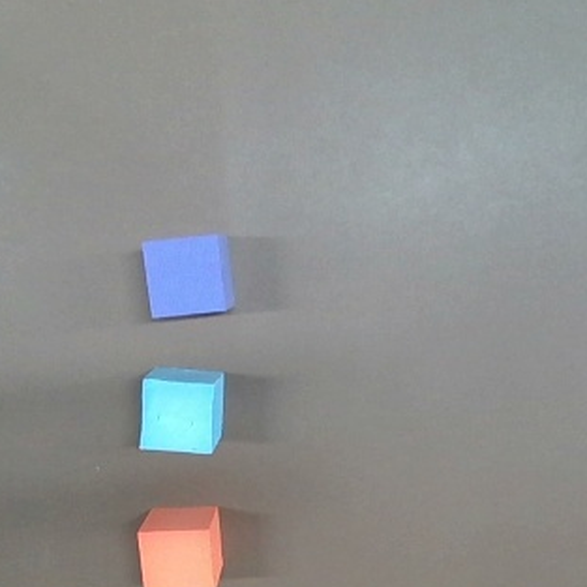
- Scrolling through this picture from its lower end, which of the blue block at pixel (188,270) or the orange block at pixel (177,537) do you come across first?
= the orange block
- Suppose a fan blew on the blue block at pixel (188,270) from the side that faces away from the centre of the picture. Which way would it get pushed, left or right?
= right
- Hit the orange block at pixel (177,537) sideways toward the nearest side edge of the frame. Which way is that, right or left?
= left
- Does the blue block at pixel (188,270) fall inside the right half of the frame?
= no
